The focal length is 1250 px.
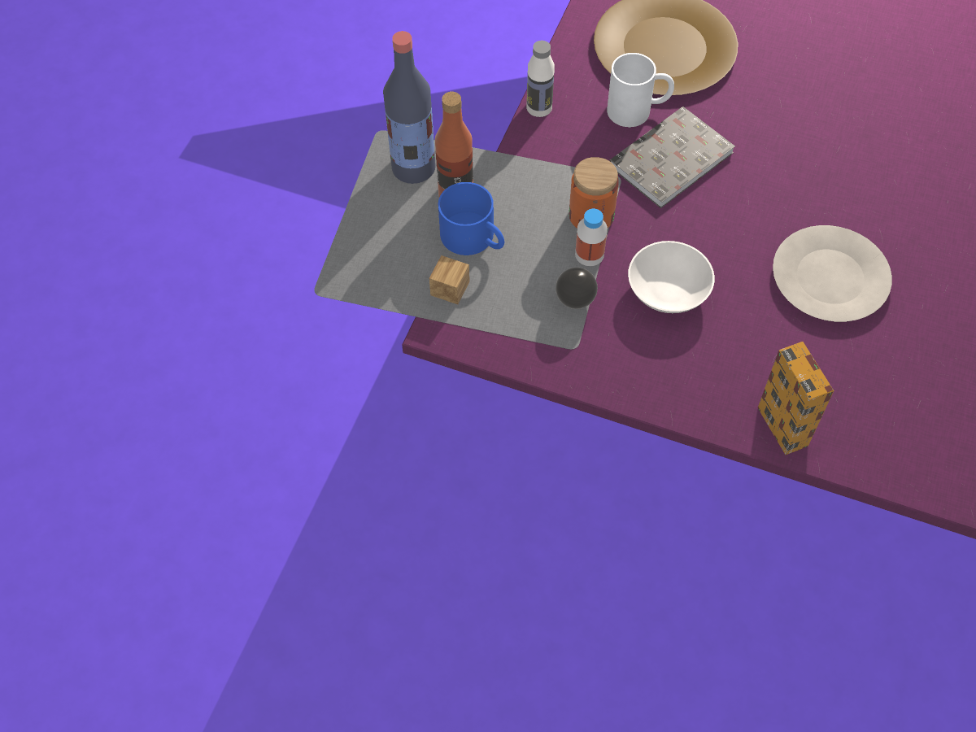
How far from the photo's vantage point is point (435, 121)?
3.371 meters

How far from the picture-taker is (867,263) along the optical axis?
2.037 metres

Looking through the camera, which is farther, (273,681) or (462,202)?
(273,681)

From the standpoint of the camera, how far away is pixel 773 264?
6.656ft

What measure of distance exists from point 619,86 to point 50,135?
1.869 m

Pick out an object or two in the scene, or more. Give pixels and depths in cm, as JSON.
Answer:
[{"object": "mug", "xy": [468, 219], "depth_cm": 209.4}]

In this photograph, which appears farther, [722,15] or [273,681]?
[273,681]

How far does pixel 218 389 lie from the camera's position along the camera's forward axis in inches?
115.99

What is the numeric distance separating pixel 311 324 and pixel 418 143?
106.7 cm

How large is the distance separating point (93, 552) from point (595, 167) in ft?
4.804

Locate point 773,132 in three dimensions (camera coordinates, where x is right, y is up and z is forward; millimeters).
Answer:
(502, 412, 2194)

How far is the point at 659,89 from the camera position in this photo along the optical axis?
2229 mm

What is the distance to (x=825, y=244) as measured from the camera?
2059 mm

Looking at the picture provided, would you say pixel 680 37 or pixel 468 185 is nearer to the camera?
pixel 468 185

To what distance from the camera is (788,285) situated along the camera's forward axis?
2.011m

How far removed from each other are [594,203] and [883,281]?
19.03 inches

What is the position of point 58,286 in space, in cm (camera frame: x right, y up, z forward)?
(-107.0, 19.7, 310.2)

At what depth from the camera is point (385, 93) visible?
6.518ft
